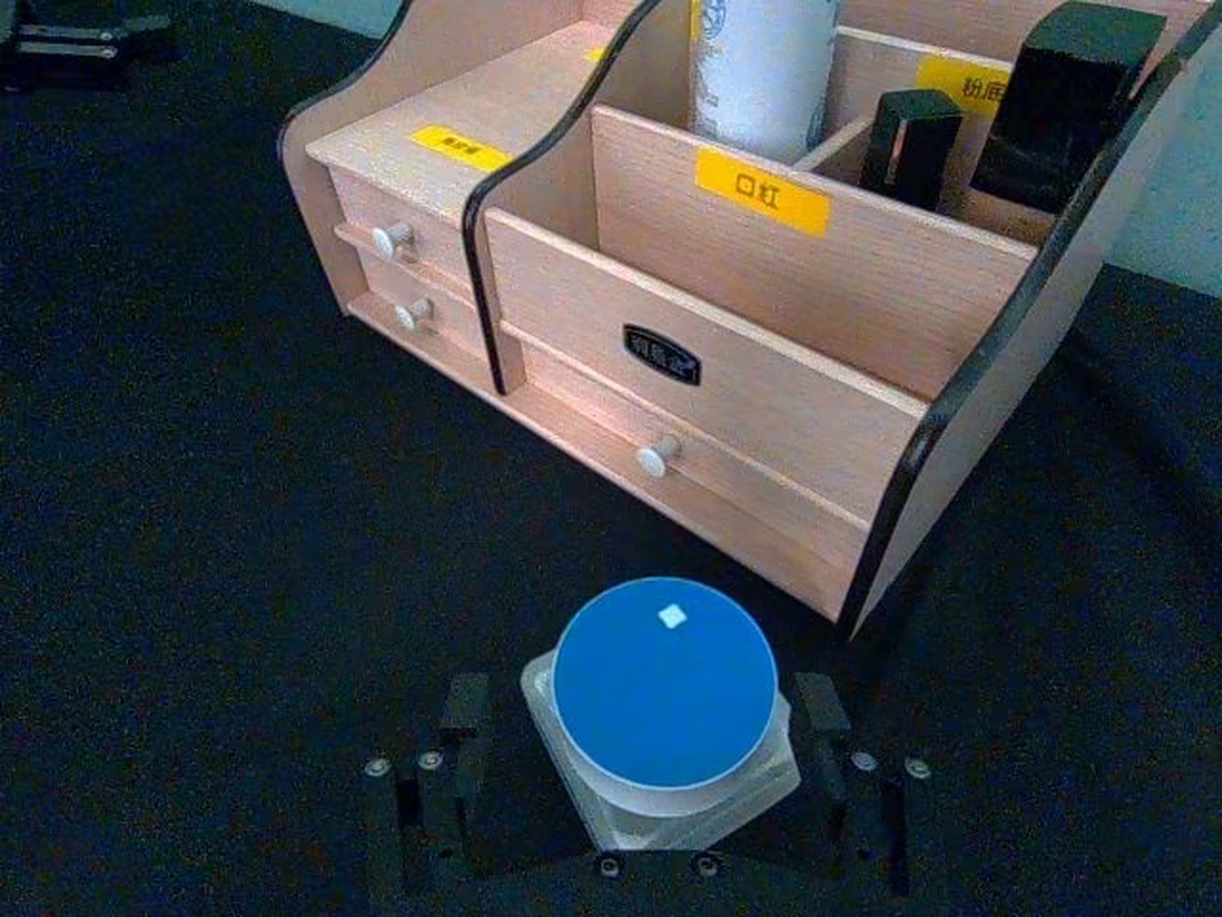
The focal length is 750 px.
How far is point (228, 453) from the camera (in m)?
0.31
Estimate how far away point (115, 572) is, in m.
0.28
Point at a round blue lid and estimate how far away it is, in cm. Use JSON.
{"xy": [667, 684], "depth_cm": 17.6}
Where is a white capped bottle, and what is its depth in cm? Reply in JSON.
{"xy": [764, 65], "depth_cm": 23.4}
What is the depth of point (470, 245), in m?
0.26
